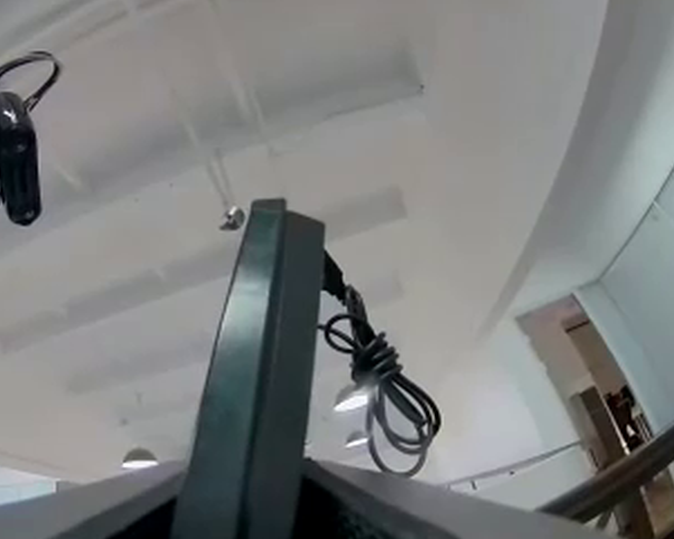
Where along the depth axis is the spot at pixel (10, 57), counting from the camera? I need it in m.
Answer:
1.375 meters.
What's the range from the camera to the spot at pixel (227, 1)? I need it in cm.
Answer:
182.7 centimeters.
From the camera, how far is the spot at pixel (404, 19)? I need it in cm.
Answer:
227.1 centimeters.
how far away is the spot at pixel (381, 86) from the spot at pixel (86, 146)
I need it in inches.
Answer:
94.4 inches.
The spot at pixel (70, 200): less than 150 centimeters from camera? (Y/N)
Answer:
N.
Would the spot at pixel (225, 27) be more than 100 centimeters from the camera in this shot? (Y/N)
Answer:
Y.
